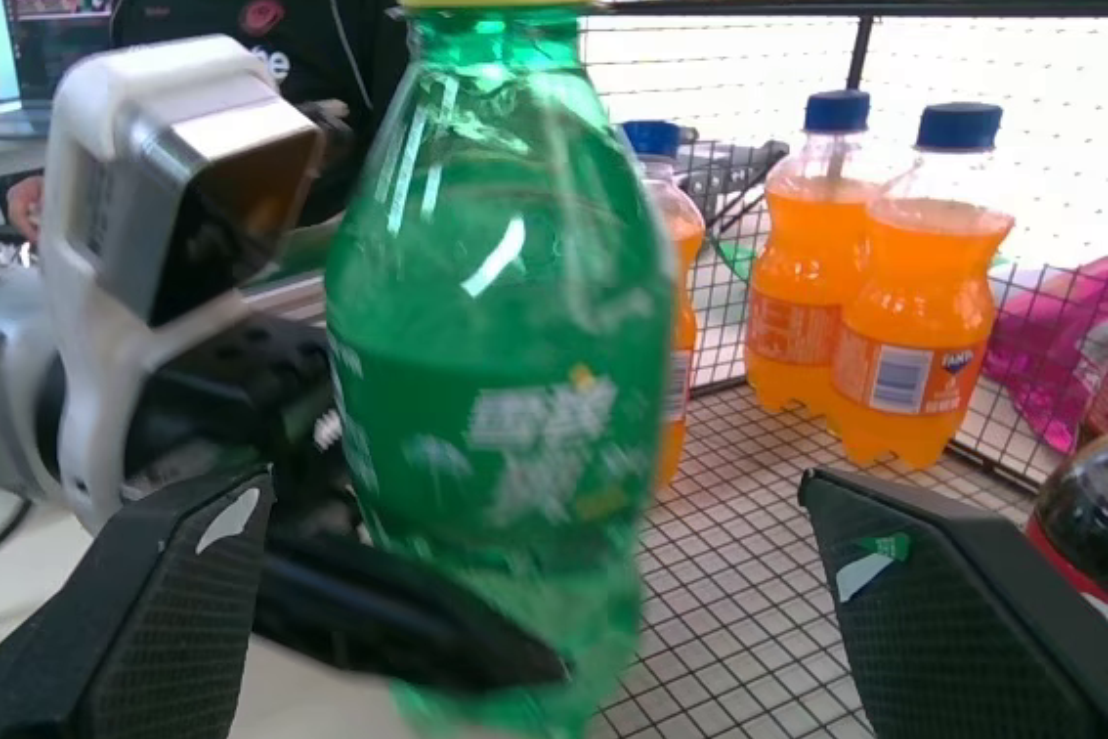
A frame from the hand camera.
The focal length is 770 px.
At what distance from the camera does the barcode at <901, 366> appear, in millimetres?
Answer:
about 339 millimeters
